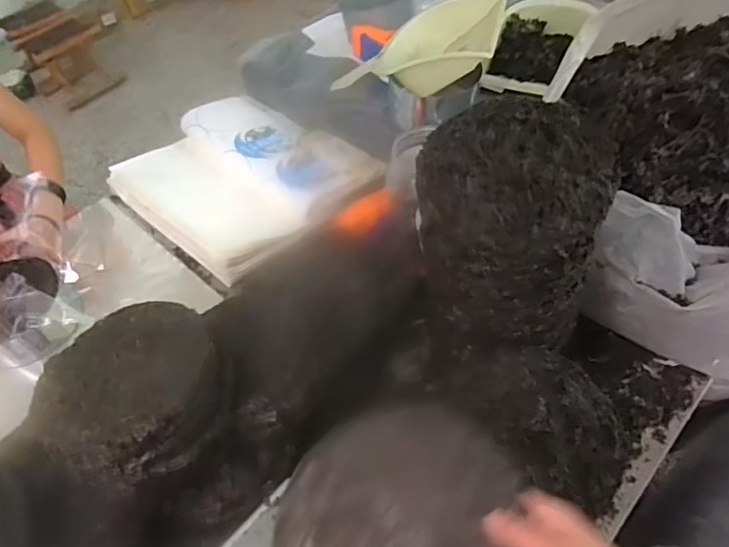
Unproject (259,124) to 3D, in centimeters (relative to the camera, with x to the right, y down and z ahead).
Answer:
(-23.5, -33.4, 126.1)

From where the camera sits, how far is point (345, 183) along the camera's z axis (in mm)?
1086

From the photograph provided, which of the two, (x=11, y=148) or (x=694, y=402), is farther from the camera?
(x=11, y=148)

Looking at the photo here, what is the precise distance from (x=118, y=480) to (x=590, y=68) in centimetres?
88.4

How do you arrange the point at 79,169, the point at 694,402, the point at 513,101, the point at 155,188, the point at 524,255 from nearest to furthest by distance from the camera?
the point at 524,255 < the point at 513,101 < the point at 694,402 < the point at 155,188 < the point at 79,169

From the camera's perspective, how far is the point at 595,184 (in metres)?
0.548

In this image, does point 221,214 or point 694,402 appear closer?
point 694,402

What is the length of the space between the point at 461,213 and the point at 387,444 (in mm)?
264

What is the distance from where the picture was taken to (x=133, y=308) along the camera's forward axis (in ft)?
2.253

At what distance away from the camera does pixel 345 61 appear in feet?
4.203

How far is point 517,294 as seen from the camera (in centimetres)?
59.3

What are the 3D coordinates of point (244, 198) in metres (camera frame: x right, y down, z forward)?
(-0.241, -0.149, 1.124)

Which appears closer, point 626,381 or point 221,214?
point 626,381

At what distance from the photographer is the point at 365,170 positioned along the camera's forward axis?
1087mm

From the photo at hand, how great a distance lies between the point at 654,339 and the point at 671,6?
0.586 meters

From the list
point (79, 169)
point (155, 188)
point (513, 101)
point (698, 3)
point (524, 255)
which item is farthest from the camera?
point (79, 169)

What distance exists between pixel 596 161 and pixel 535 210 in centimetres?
8.4

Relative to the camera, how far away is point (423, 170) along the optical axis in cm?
61.2

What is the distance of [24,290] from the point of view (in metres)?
0.853

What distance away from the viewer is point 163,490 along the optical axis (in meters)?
0.640

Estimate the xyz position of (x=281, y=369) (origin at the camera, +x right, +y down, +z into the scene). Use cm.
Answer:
(-9.8, 11.5, 64.1)

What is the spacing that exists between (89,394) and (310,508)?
0.319 m

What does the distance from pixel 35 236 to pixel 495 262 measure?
0.815 meters
